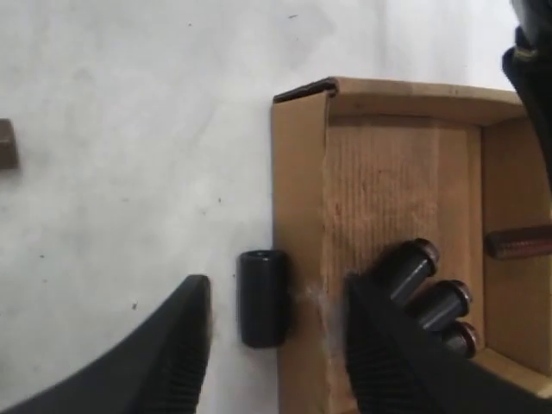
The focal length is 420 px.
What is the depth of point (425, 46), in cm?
22.8
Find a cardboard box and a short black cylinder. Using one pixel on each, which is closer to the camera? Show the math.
Cardboard box: pixel (384, 163), depth ≈ 21.0 cm
Short black cylinder: pixel (263, 269), depth ≈ 15.7 cm
Compare the depths: 15.7 < 21.0
Answer: short black cylinder
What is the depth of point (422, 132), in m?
0.225
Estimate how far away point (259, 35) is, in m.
0.172
